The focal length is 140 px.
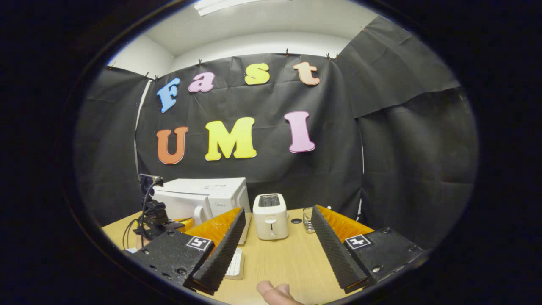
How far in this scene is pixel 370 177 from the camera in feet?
2.282

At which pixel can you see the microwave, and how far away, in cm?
[203,197], 38.6 cm

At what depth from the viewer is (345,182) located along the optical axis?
2.684ft

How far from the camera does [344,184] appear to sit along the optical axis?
0.819 m

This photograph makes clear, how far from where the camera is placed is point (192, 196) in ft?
1.273

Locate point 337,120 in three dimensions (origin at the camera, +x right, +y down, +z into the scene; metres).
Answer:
(0.451, -0.270, 0.843)

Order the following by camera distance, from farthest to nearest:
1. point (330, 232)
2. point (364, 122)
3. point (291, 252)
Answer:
point (364, 122), point (291, 252), point (330, 232)

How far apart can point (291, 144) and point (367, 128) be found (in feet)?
1.708

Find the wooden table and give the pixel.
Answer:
(292,262)

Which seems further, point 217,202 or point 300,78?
point 300,78

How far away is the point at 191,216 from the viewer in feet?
1.225

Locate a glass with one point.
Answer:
(308, 219)

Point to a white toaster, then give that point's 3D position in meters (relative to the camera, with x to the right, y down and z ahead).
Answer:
(270, 215), at (-0.008, 0.240, 0.437)

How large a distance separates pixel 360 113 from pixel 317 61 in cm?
68.3

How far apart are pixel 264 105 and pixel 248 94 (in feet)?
0.518

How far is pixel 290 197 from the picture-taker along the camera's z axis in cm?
84.1

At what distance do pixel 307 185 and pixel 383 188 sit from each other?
1.642 ft

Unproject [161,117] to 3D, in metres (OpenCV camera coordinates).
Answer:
(-0.876, -0.341, 0.766)

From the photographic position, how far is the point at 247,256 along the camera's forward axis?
0.340m

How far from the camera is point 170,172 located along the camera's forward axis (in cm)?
78.7

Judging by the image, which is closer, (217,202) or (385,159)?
(217,202)
